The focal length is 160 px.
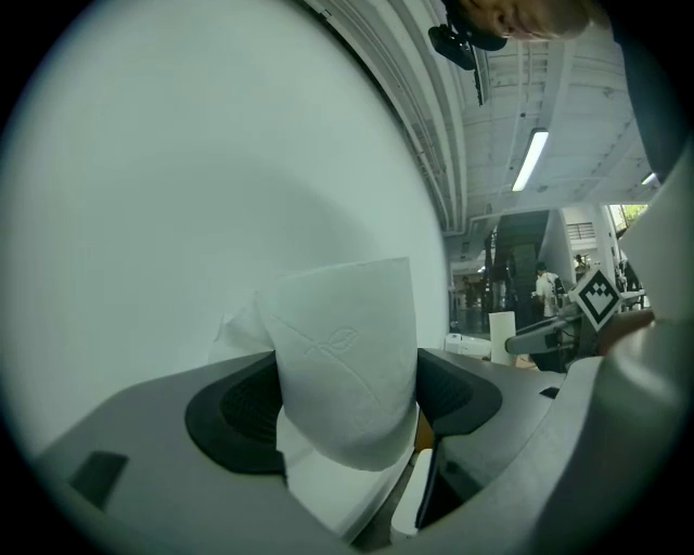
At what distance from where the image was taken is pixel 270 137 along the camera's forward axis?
0.18 meters

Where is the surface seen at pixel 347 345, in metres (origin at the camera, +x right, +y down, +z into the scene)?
(0.000, 0.037, 0.084)

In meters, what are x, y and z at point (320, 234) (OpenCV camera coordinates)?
(-0.045, -0.068, 0.257)

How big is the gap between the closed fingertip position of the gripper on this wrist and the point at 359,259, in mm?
257

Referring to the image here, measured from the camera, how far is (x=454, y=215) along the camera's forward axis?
2.84m

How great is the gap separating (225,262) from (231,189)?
8.3cm

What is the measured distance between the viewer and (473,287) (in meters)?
4.24

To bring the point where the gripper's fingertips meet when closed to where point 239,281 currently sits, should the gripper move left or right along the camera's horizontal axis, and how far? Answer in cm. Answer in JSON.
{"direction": "left", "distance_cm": 12.2}

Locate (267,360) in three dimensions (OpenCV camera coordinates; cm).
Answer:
(-5.1, 5.3, 9.1)

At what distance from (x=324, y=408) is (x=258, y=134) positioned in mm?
307

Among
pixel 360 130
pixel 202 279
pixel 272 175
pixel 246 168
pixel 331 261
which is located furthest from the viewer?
pixel 360 130

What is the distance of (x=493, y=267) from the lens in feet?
12.86

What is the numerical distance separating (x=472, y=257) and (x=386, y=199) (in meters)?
5.46

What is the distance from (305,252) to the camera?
23.0 centimetres

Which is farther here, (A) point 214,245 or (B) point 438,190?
(B) point 438,190

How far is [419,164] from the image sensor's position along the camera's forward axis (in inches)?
65.66

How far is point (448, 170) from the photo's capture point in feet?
5.24

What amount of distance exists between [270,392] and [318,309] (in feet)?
0.22

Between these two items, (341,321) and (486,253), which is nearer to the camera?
(341,321)

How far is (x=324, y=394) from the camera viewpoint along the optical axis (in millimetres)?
84

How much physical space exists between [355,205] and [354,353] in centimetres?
33.9

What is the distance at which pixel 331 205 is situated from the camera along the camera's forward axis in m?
0.28

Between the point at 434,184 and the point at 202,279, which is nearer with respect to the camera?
the point at 202,279

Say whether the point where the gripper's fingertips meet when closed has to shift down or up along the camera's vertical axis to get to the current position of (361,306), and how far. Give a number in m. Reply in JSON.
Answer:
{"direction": "up", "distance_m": 0.038}

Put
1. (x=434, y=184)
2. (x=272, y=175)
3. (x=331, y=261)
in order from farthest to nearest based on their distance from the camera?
(x=434, y=184) > (x=331, y=261) > (x=272, y=175)

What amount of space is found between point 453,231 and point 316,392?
4780 millimetres

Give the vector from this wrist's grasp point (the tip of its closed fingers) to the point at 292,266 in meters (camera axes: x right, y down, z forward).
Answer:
(-0.082, -0.067, 0.100)
